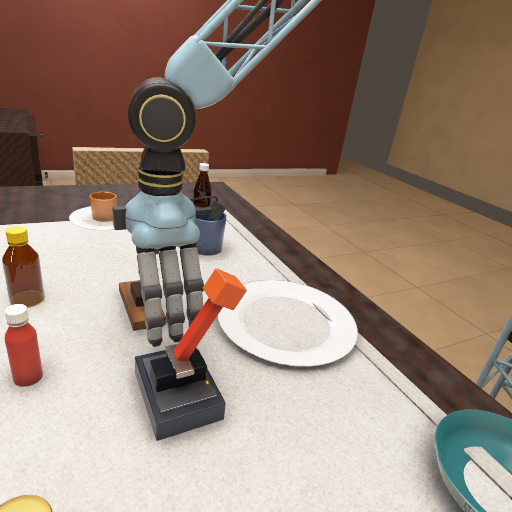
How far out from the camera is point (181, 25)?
3.374 meters

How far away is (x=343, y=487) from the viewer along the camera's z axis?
45.5 cm

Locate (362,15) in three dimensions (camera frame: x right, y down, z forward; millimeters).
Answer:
(1113, -2512, 4095)

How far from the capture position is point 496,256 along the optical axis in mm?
3169

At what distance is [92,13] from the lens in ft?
10.024

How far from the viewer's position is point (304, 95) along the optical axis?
4.214 m

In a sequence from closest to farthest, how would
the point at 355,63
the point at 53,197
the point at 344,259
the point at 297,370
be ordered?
the point at 297,370 → the point at 53,197 → the point at 344,259 → the point at 355,63

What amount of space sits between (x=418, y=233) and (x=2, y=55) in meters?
3.587

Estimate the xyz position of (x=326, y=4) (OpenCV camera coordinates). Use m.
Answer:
(0.696, -2.481, 3.867)

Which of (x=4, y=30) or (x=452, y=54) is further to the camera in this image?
(x=452, y=54)

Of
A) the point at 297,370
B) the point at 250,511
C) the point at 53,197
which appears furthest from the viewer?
the point at 53,197

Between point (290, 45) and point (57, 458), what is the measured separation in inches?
165.11

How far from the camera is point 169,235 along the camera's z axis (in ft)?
1.733

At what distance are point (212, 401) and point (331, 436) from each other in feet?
0.537

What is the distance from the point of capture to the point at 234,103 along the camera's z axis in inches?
153.64

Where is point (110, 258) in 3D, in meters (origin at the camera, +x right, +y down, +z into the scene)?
(-0.317, 0.005, 0.855)

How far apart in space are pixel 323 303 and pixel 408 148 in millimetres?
5414

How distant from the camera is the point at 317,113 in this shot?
4.390 m

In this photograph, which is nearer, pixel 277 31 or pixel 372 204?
pixel 277 31

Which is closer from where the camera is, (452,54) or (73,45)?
(73,45)

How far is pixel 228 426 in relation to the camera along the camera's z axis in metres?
0.510

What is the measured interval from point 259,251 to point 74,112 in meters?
3.045

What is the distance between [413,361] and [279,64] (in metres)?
3.866
